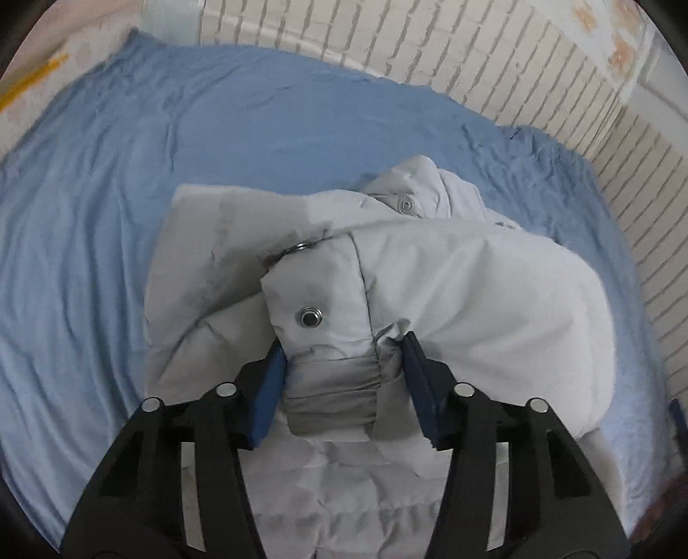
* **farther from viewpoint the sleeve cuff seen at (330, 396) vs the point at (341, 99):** point at (341, 99)
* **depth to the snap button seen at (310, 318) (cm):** 9.9
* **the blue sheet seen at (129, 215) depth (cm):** 24.2
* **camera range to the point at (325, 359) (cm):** 10.0
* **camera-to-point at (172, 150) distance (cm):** 31.9
